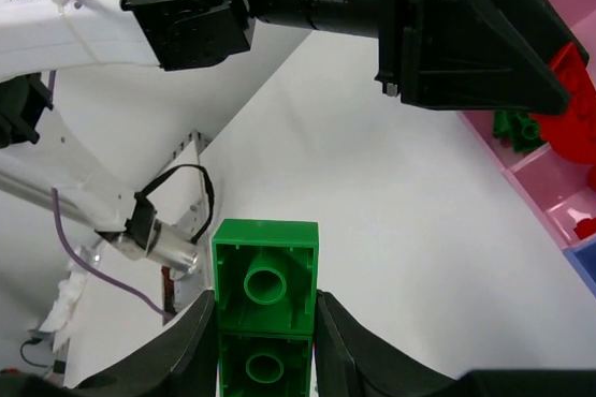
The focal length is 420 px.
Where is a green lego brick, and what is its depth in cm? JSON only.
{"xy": [265, 259], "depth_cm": 13.0}
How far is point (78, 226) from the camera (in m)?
1.071
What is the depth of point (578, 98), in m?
0.237
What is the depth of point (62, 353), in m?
0.997
